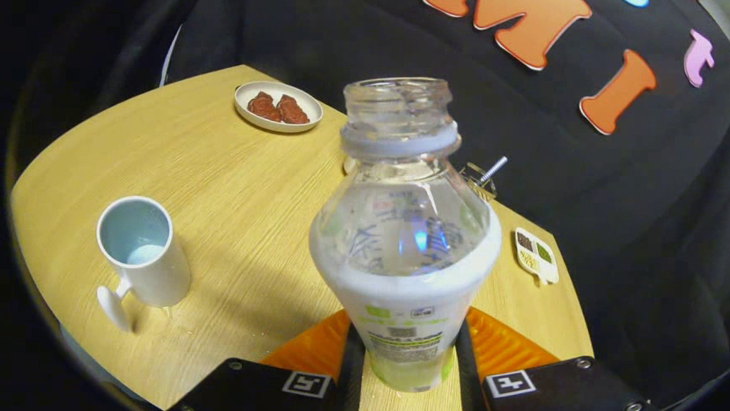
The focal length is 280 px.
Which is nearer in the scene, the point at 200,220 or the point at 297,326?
the point at 297,326

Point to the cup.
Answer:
[141, 259]

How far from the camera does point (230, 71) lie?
0.660 m

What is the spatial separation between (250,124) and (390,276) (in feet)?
1.776

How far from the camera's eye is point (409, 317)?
0.255 ft

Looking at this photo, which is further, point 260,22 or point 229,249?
point 260,22

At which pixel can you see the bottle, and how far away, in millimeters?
(404, 234), 74 millimeters

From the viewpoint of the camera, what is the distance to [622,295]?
0.614 meters

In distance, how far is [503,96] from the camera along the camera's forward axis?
0.551m

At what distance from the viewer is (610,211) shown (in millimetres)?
623

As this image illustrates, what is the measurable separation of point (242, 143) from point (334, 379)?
47.9 cm

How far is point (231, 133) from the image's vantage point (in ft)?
1.538

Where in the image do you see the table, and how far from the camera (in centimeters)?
(235, 216), 34.8 centimeters

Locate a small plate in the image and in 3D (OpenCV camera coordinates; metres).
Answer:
(277,107), at (-0.200, -0.240, 0.556)

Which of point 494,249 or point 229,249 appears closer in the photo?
point 494,249

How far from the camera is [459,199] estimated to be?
3.07 inches

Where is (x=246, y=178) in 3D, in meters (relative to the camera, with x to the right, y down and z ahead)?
(-0.187, -0.045, 0.405)

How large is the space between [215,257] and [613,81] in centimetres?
90.4

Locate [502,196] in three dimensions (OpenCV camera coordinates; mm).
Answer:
(389, -27, 718)

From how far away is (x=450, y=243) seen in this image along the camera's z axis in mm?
73

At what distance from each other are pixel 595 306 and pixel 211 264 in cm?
116.2
